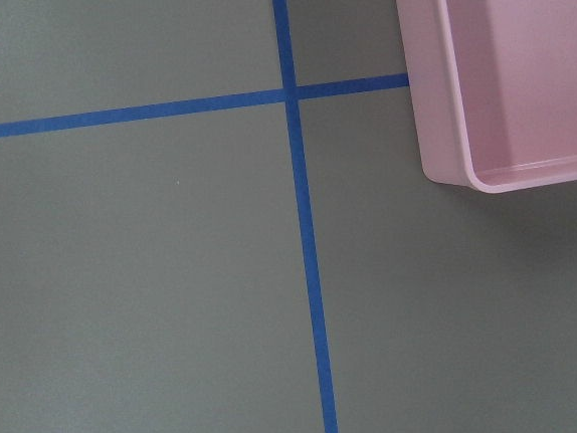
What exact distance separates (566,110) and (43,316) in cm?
41.7

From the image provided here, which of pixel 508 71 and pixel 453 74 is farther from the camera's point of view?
pixel 508 71

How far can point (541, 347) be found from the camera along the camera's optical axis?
35.6cm

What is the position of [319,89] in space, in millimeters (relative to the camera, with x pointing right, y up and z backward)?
(23, 93, -346)

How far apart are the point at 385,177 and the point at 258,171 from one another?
9.4cm

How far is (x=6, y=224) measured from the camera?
0.344 metres

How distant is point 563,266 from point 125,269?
0.328 m

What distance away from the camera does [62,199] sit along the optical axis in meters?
0.344

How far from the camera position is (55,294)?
346mm

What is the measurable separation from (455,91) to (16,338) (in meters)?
0.347

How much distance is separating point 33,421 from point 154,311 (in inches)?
4.96

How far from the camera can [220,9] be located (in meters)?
0.342

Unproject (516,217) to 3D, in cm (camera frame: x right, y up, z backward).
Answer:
(16.9, -0.1, -35.2)

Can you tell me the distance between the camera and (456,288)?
0.353 m

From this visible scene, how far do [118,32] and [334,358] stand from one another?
0.290 meters

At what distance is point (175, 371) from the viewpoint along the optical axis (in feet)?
1.149

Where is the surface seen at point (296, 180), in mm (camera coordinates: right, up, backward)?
(6, 27, -348)

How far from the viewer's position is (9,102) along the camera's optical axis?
34.1cm

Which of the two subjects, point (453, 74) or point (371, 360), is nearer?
point (453, 74)

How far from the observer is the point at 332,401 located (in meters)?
0.354

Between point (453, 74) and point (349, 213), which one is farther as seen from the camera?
point (349, 213)
